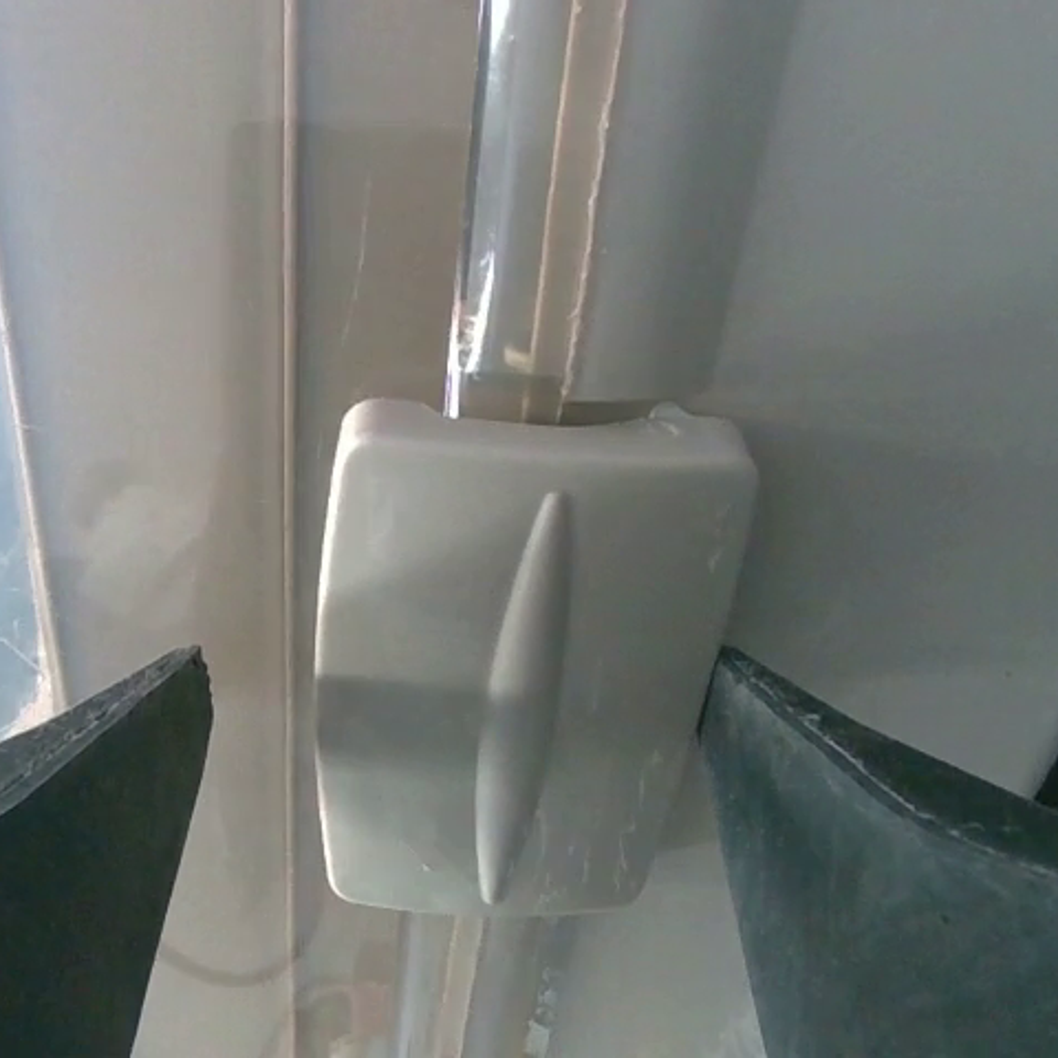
Q: Width across the latch, please.
A: 0.054 m.
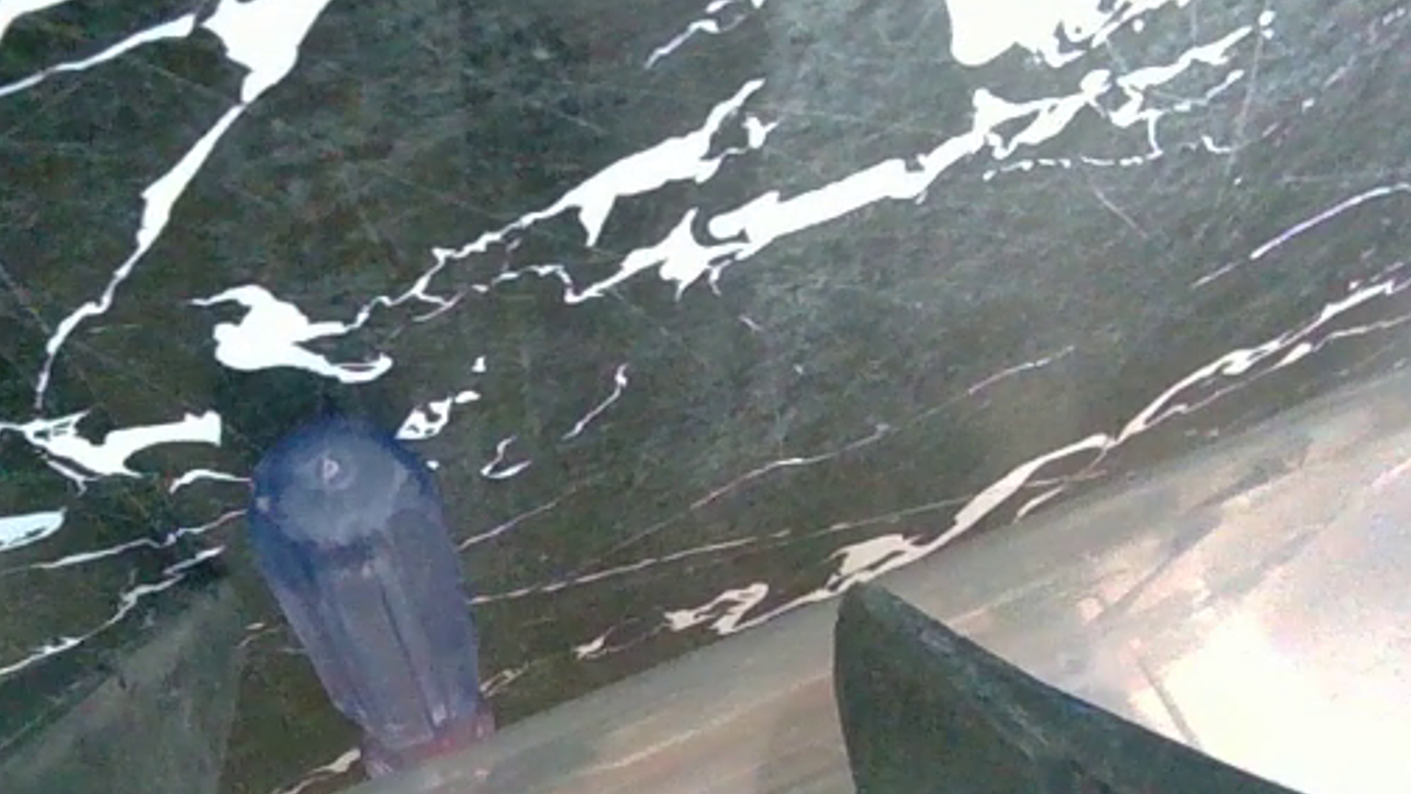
Q: Width across the blue translucent screwdriver handle, please.
A: 0.021 m.
